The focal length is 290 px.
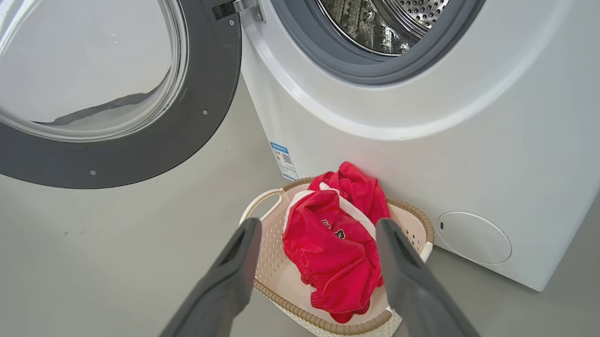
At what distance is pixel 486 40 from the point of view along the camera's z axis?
278mm

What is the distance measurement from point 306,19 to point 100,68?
310mm

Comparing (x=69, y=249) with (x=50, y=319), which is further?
(x=69, y=249)

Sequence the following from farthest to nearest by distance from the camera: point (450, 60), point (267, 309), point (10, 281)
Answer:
point (10, 281) → point (267, 309) → point (450, 60)

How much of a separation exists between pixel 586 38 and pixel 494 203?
0.670 feet

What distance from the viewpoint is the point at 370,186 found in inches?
18.41

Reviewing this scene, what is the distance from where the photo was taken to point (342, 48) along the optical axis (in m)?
0.461

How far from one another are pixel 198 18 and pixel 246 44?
0.378ft

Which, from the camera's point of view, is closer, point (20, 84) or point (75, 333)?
point (20, 84)

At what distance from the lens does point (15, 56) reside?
1.191 ft

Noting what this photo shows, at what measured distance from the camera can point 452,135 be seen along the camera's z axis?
34.3 centimetres

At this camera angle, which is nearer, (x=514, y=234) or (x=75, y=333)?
(x=514, y=234)

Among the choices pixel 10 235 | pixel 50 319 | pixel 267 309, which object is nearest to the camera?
pixel 267 309

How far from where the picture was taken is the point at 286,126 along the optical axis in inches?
23.80

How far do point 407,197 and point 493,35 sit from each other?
258mm

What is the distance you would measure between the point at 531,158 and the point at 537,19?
0.133 m

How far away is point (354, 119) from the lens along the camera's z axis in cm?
47.6

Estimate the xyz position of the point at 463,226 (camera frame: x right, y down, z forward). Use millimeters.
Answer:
(237, 85, 409)

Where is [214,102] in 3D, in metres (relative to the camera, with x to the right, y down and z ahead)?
(-0.149, -0.113, 0.510)

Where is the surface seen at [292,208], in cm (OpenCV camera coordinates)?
(-1.1, 5.9, 42.5)

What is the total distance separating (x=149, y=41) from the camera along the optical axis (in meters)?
0.424

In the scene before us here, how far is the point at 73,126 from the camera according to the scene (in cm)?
42.8

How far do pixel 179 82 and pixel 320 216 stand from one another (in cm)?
30.3
